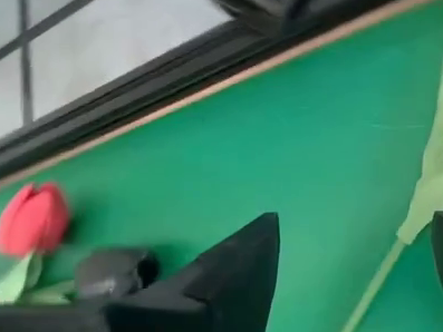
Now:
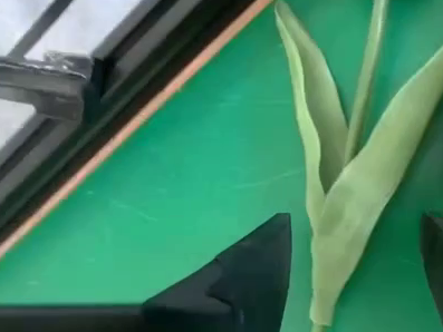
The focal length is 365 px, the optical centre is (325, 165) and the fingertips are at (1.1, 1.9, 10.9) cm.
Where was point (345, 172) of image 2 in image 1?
out of view
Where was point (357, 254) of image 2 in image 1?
out of view
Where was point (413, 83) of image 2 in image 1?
out of view
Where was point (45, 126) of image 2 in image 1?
[236, 31]
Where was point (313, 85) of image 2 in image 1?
out of view
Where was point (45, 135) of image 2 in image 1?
[232, 38]
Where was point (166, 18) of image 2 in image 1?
out of view
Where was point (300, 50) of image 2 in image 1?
out of view
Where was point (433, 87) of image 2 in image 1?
out of view
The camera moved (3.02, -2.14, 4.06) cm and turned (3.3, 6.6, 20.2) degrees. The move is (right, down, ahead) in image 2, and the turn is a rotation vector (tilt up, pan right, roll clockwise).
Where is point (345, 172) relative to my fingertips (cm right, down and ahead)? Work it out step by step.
Match in image 1: out of view, so can't triangulate
Depth ≈ 12.0 cm
Right of the camera = (x - centre x) × depth / focal length = (345 - 325) × 12.0 / 365 = 0.7 cm
Down from the camera = (y - centre y) × depth / focal length = (172 - 165) × 12.0 / 365 = 0.2 cm
From the fingertips = (right, down, depth) - fingertips = (0.7, 0.2, 12.0) - (1.1, 1.9, 10.9) = (-0.4, -1.7, 1.1) cm
Would closing now pinch that exact spot? no
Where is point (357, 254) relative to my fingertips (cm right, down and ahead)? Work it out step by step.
Match in image 1: out of view, so can't triangulate
Depth ≈ 12.3 cm
Right of the camera = (x - centre x) × depth / focal length = (357 - 325) × 12.3 / 365 = 1.1 cm
Down from the camera = (y - centre y) × depth / focal length = (254 - 165) × 12.3 / 365 = 3.0 cm
From the fingertips = (right, down, depth) - fingertips = (1.1, 3.0, 12.3) - (1.1, 1.9, 10.9) = (0.0, 1.1, 1.4) cm
Would closing now pinch that exact spot? maybe
